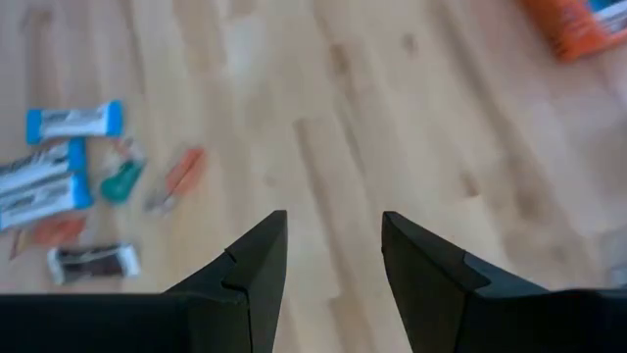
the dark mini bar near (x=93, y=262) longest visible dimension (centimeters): 7.7
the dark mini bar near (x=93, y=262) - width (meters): 0.026
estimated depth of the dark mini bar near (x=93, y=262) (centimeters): 26.4
